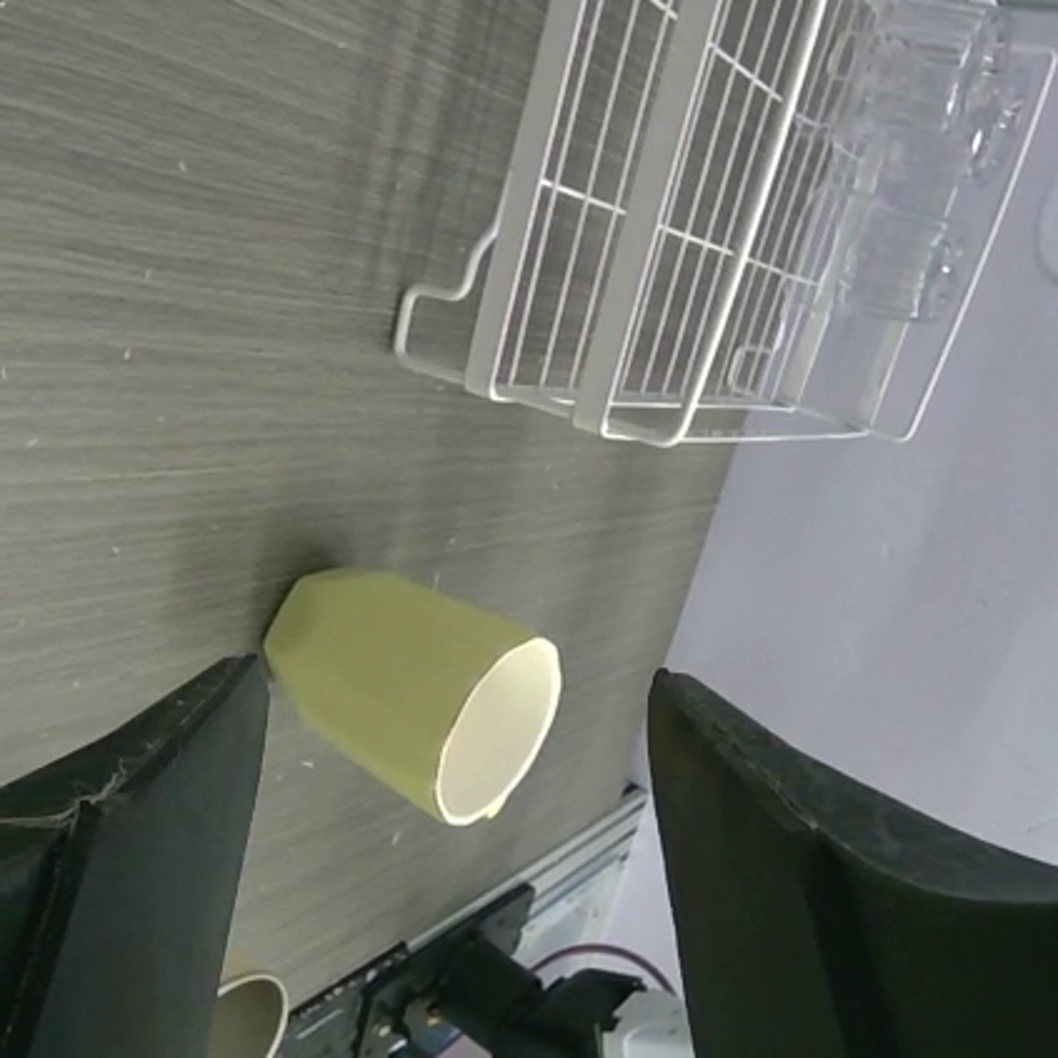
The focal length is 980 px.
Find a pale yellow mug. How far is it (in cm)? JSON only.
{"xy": [421, 681], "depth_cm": 37.1}
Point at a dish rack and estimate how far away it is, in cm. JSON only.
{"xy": [726, 191], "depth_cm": 60.8}
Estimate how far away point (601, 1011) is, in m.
0.646
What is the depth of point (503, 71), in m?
0.416
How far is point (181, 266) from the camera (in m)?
0.327
